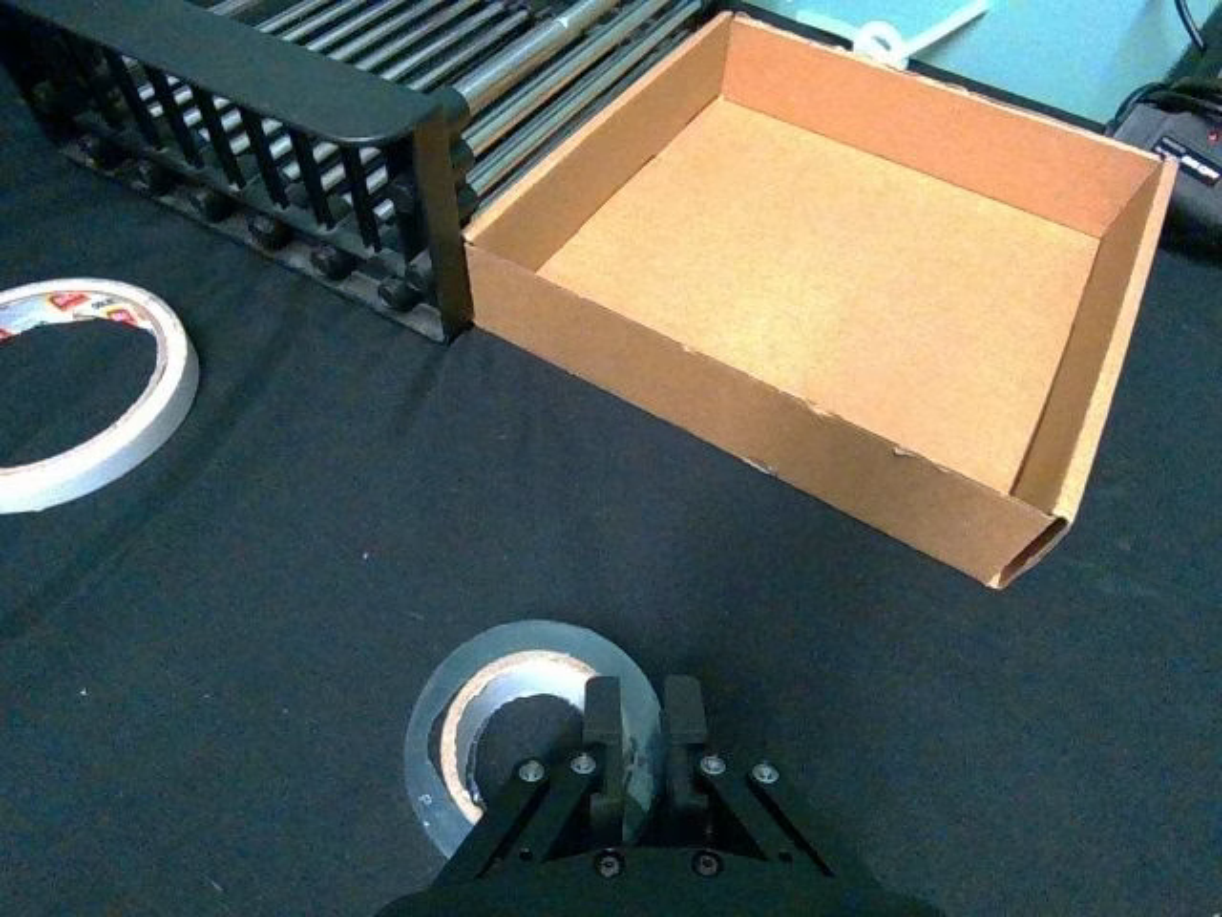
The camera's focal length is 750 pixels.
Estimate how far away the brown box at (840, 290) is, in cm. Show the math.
Actual size ≈ 20.2 cm
Opposite edges: (521, 181), (1115, 385)
Size in the image = √((1115 − 521)² + (385 − 181)²) = 628 px
Distance from the camera = focal length × actual size ÷ size in the image = 750 × 20.2 ÷ 628 = 24.1 cm
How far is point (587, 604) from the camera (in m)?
0.21
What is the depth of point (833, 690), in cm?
20.1
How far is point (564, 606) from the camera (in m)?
0.21
